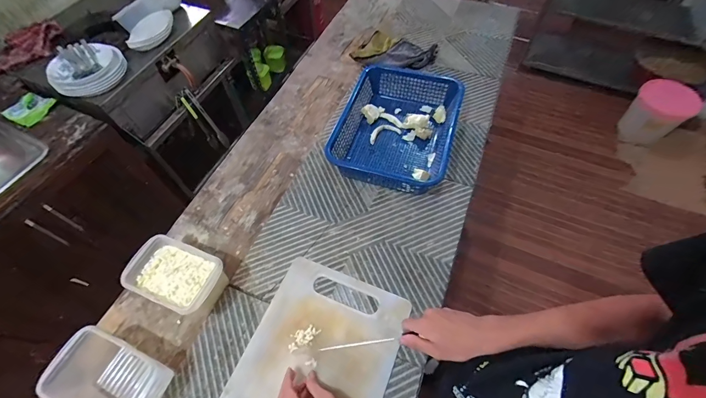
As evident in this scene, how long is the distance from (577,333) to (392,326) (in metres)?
0.28

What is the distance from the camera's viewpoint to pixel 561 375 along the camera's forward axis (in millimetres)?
356

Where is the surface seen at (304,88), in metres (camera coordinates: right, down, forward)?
(-0.139, -0.319, 0.944)

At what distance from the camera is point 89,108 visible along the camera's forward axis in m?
1.06

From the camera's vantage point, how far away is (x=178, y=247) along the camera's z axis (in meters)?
0.61

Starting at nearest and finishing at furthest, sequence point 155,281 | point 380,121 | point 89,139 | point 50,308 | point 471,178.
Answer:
point 155,281
point 471,178
point 380,121
point 89,139
point 50,308

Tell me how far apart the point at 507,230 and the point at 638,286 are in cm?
69.7

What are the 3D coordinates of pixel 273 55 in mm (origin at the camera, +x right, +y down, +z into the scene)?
(-393, -703, 1603)

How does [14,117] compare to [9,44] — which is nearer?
[14,117]

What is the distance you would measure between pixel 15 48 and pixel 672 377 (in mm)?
1838

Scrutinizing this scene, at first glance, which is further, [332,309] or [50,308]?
[50,308]

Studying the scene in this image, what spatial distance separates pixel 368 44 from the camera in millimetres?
975

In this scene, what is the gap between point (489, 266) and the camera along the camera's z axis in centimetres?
163.6

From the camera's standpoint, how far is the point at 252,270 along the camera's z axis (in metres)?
0.66

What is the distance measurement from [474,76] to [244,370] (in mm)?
918

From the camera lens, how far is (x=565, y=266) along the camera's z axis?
1.69 meters

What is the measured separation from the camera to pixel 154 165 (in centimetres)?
126.2

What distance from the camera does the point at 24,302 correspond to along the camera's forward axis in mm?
1065

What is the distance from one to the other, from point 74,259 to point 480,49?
153.1 centimetres

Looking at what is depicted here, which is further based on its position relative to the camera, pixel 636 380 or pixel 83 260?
pixel 83 260

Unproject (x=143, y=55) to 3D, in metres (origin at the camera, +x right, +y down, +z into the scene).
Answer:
(-0.744, -0.510, 1.158)

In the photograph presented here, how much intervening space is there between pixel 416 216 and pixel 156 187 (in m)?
1.06

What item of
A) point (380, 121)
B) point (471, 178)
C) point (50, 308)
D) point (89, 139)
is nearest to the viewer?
point (471, 178)
